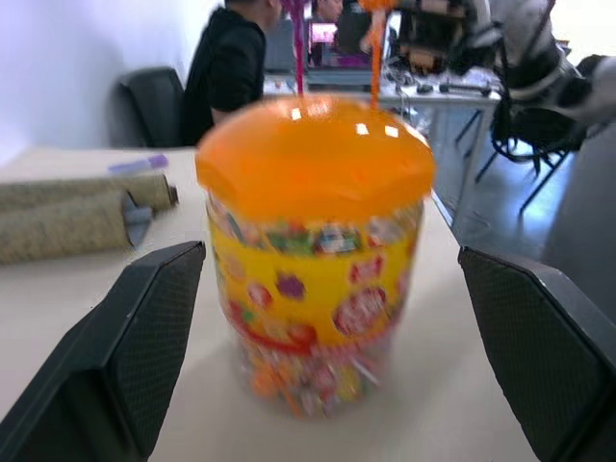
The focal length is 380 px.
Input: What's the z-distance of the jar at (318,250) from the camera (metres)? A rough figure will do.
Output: I'd say 0.18 metres.
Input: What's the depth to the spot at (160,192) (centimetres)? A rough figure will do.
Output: 48 centimetres, roughly.
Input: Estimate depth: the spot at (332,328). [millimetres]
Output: 203 millimetres or so.
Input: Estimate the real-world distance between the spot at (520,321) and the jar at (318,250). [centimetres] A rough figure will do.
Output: Somewhere around 11 centimetres.
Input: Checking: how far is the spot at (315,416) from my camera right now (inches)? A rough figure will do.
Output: It's roughly 10 inches from the lens.
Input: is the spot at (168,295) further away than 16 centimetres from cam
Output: no
